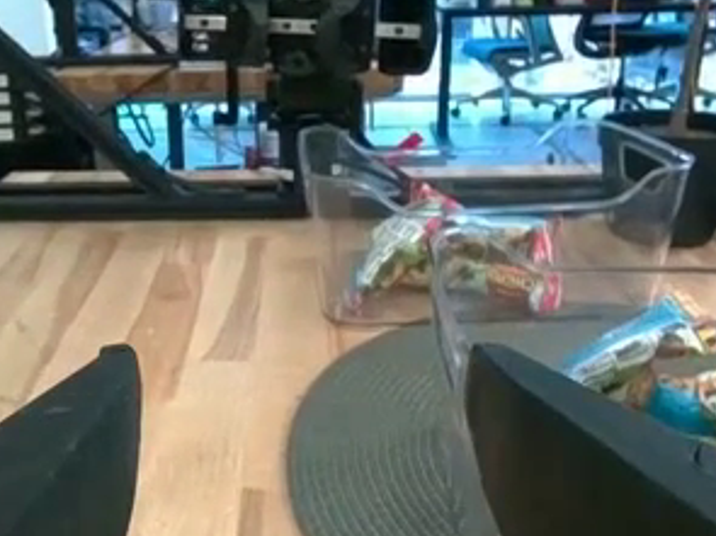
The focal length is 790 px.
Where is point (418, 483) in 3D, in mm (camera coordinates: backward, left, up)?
(-389, -28, -104)

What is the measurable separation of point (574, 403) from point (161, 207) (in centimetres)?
71.1

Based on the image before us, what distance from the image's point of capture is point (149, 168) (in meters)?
0.751

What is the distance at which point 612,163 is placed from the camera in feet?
2.238

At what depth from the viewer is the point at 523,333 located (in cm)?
54.1

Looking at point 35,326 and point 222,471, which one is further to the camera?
point 35,326

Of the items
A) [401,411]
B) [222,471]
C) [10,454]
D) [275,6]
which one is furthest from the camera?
[275,6]

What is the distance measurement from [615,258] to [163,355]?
0.319 metres

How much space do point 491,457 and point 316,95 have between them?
60.4cm

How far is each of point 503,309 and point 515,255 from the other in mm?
38

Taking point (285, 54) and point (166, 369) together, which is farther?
point (285, 54)

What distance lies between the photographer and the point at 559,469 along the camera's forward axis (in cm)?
8.6

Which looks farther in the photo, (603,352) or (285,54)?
(285,54)

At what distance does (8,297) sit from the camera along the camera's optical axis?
579 millimetres

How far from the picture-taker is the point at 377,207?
1.790ft

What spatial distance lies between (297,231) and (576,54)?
4063mm

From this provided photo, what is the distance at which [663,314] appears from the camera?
0.414m

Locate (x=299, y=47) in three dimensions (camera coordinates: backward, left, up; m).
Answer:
(-0.573, 0.044, 0.161)

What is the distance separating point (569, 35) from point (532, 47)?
198 mm

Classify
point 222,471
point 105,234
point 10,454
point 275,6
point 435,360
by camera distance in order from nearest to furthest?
1. point 10,454
2. point 222,471
3. point 435,360
4. point 275,6
5. point 105,234

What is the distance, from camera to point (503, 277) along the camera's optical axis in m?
0.562

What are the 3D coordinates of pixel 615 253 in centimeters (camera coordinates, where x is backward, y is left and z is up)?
(-57.7, -17.6, 1.0)

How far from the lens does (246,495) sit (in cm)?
37.4
